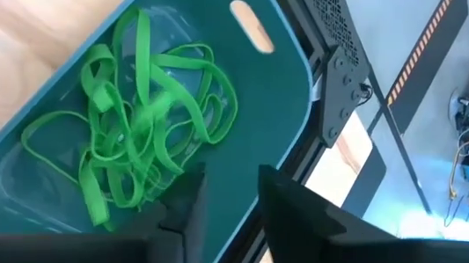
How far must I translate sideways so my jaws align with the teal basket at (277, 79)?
Just about 0.027 m to the right.

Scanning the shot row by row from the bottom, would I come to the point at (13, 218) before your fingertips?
Yes.

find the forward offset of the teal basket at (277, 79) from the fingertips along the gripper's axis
Approximately 0.060 m.

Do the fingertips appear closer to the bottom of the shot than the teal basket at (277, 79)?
Yes.

